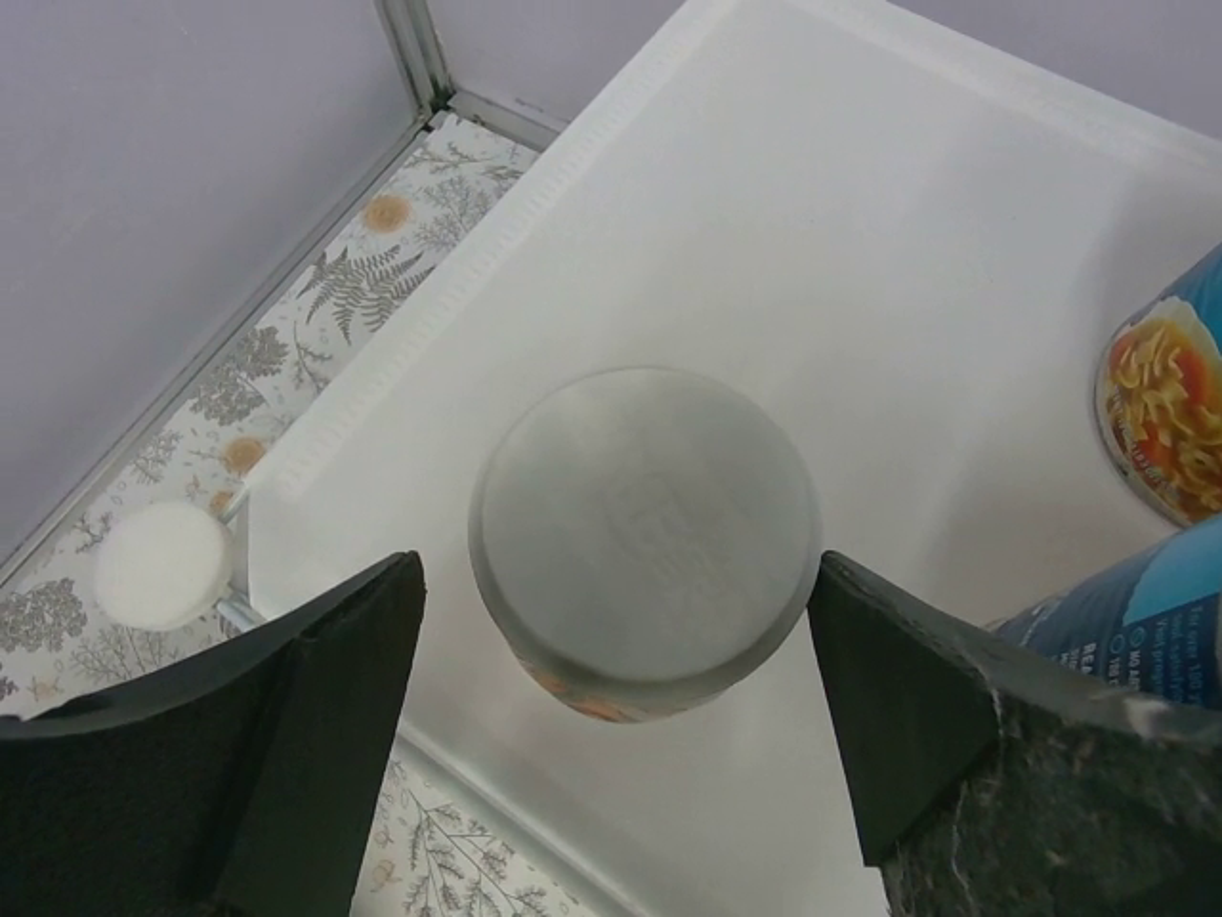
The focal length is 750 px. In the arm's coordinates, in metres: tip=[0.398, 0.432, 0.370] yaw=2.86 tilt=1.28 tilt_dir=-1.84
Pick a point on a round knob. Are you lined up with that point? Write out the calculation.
Round knob: at (167, 558)
Spot straight below the gripper: (614, 560)
Gap right in the picture ~ -0.124 m
Gap up in the picture ~ 0.014 m
Picture right, in the arm's axes = (cos(yaw), sin(yaw)) = (cos(2.86), sin(2.86)) = (-0.961, 0.278)
Picture up, in the arm's axes = (-sin(yaw), cos(yaw)) = (-0.278, -0.961)
Move = gap right * picture right + gap up * picture up = -0.124 * (-0.961, 0.278) + 0.014 * (-0.278, -0.961) = (0.115, -0.048) m
Goal = tip + move = (0.398, 0.432) + (0.115, -0.048) = (0.513, 0.384) m
Distance to move = sqrt(0.115**2 + (-0.048)**2) = 0.125 m
Lined up (within 0.02 m)? 0.125 >= 0.02, so no
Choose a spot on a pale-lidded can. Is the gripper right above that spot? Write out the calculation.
Pale-lidded can: at (1159, 367)
Spot straight below the gripper: (614, 560)
Gap right in the picture ~ 0.143 m
Gap up in the picture ~ 0.059 m
Picture right, in the arm's axes = (cos(yaw), sin(yaw)) = (cos(2.86), sin(2.86)) = (-0.961, 0.278)
Picture up, in the arm's axes = (-sin(yaw), cos(yaw)) = (-0.278, -0.961)
Move = gap right * picture right + gap up * picture up = 0.143 * (-0.961, 0.278) + 0.059 * (-0.278, -0.961) = (-0.154, -0.017) m
Goal = tip + move = (0.398, 0.432) + (-0.154, -0.017) = (0.244, 0.415) m
Distance to move = sqrt((-0.154)**2 + (-0.017)**2) = 0.155 m
Lined up (within 0.02 m)? 0.155 >= 0.02, so no
